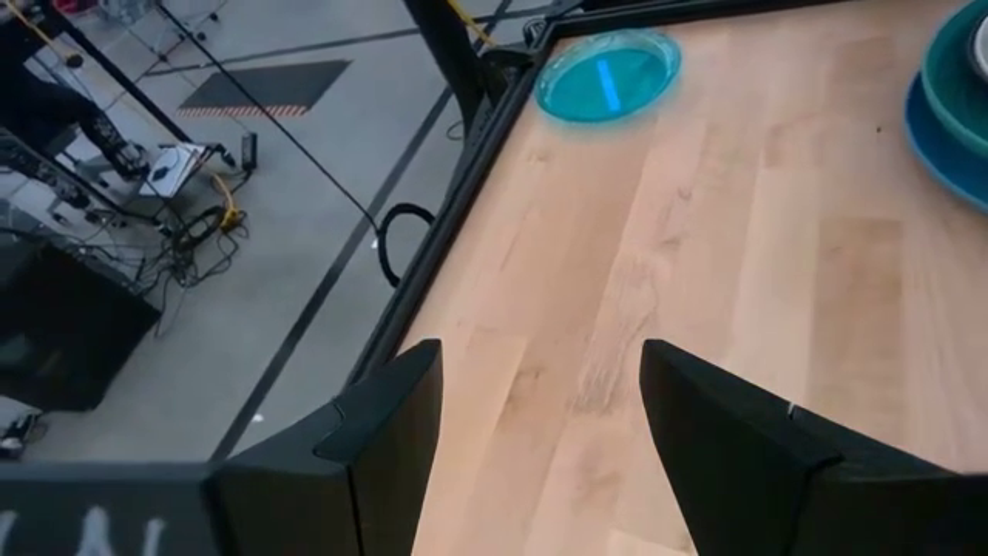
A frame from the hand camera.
Q: My fingers need to get to the blue plate at pixel column 951, row 162. Left or right, up or down, forward or back, by how much each, in cm?
A: Right 29.3 centimeters; up 1.8 centimeters; forward 24.4 centimeters.
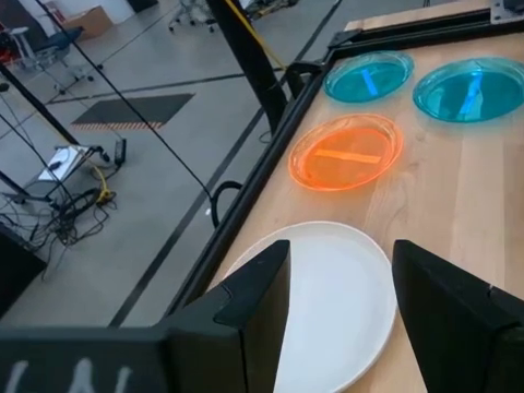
Q: My fingers need to get to the white plate at pixel column 343, row 304. Left or right, up or down, forward or back, by how much each, in cm?
A: Right 2.0 centimeters; down 15.4 centimeters; forward 18.8 centimeters.
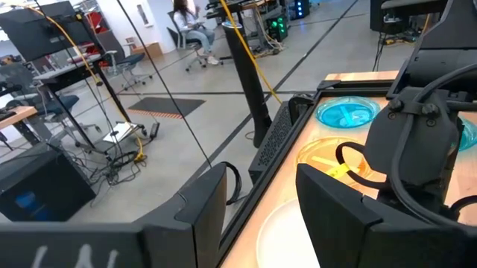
Q: My fingers need to get to the white plate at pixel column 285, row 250. Left or right, up or down, forward or back, by how much each, in cm?
A: Right 5.9 centimeters; down 23.7 centimeters; forward 19.2 centimeters.
